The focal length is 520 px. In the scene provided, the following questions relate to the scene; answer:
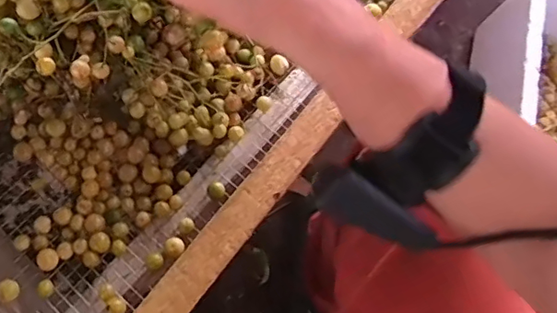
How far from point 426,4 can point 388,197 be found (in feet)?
0.92

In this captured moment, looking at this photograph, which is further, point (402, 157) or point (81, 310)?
point (81, 310)

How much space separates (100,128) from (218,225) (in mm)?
129

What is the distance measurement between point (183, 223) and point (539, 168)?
0.24 metres

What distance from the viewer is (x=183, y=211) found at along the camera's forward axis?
42.7 cm

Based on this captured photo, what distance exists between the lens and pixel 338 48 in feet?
0.86

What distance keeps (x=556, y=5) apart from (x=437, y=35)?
18.2cm

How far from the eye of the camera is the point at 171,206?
1.372ft

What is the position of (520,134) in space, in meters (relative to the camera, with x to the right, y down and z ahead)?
(0.127, -0.013, 0.304)

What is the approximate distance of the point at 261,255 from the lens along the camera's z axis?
2.565 ft

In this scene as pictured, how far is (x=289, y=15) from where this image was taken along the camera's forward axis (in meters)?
0.25

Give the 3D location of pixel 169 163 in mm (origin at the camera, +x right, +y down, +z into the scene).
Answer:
(-93, 6, 428)

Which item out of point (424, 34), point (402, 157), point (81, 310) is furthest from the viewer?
point (424, 34)

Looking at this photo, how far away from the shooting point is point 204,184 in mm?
436

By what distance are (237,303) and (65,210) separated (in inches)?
16.31

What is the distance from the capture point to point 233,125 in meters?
0.45

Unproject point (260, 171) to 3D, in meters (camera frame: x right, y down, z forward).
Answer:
(-0.017, 0.011, 0.421)

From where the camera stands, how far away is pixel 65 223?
391 mm

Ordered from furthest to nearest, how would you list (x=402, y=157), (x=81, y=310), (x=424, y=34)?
(x=424, y=34) > (x=81, y=310) > (x=402, y=157)

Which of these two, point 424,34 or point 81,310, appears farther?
point 424,34

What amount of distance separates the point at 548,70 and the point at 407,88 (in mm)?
754

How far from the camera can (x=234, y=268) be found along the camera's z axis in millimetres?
770
